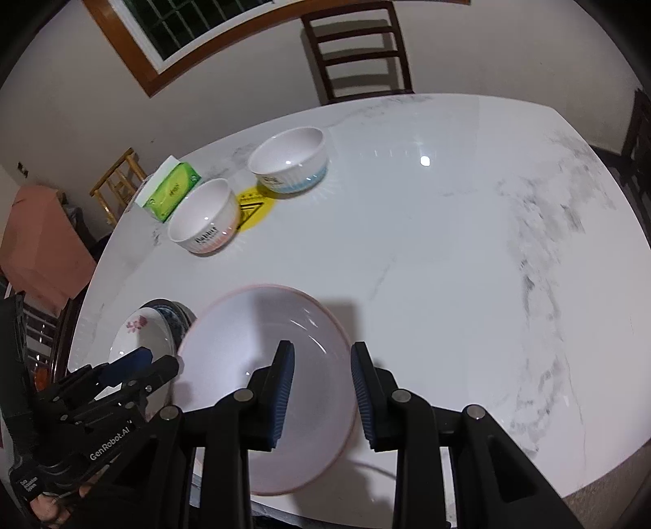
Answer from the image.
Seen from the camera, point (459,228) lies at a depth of 9.5 inches.
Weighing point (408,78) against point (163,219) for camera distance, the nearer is point (163,219).
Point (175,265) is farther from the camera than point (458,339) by 6.7 inches.
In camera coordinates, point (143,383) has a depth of 5.1 inches.
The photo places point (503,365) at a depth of 6.6 inches.
